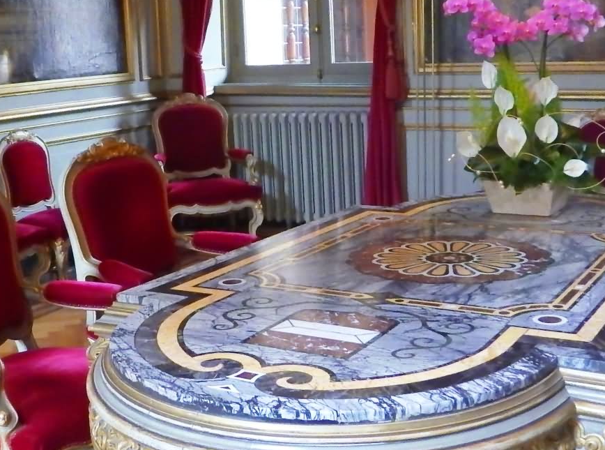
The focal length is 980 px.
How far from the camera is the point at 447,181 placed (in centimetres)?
623

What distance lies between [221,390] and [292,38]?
551cm

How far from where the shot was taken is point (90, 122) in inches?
251

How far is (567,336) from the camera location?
77.7 inches

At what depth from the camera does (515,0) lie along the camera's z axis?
5711 millimetres

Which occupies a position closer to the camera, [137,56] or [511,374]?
[511,374]

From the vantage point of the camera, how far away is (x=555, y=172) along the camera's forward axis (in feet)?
9.88

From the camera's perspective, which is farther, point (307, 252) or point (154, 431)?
point (307, 252)

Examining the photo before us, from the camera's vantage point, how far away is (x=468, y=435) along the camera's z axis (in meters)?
1.65

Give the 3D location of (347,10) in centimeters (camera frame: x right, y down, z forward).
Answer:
(30, -144, 661)

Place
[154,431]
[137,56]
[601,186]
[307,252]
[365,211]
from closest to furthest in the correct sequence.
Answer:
[154,431] < [307,252] < [365,211] < [601,186] < [137,56]

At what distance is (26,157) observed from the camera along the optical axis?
18.5 ft

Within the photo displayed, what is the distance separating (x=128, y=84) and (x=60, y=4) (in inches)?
32.2

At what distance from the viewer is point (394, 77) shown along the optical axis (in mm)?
6114

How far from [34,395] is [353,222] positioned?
1142mm

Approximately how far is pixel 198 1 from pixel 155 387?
5.29m

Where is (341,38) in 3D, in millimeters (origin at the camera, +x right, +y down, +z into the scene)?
(262, -1273, 6679)

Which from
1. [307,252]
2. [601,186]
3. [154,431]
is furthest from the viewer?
[601,186]

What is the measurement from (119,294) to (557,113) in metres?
1.50

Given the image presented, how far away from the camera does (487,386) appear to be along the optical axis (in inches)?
67.7

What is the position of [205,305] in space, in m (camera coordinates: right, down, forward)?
(-0.22, 0.19, 2.27)

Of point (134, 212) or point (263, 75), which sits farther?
point (263, 75)

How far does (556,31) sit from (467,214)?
634mm
